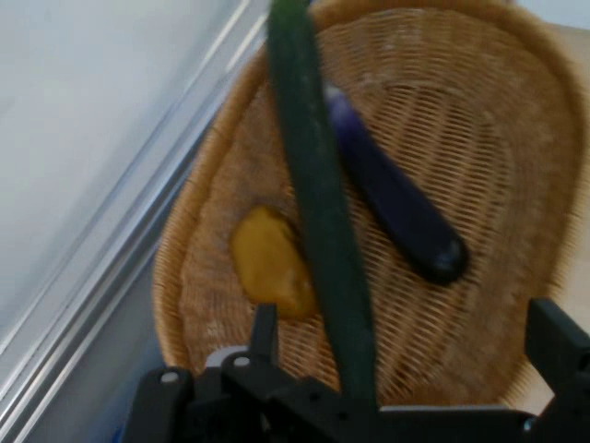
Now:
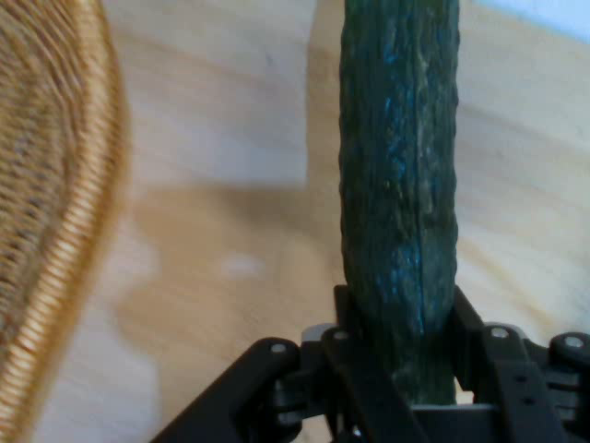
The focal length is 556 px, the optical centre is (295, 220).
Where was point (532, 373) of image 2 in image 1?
on the gripper
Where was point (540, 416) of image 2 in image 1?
on the gripper
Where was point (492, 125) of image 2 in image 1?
out of view
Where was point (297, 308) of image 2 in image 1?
out of view
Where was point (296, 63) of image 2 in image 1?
out of view
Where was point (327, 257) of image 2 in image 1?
out of view
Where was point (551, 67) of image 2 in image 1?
out of view
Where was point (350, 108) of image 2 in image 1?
out of view
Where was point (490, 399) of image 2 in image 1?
on the gripper
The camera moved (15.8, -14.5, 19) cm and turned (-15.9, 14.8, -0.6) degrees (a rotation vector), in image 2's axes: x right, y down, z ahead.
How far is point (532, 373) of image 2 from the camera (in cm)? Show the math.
Same point in image 1: it moves with the camera, so can't triangulate
Depth ≈ 11.1 cm
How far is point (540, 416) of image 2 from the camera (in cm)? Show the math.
Same point in image 1: it moves with the camera, so can't triangulate
Depth ≈ 9.6 cm
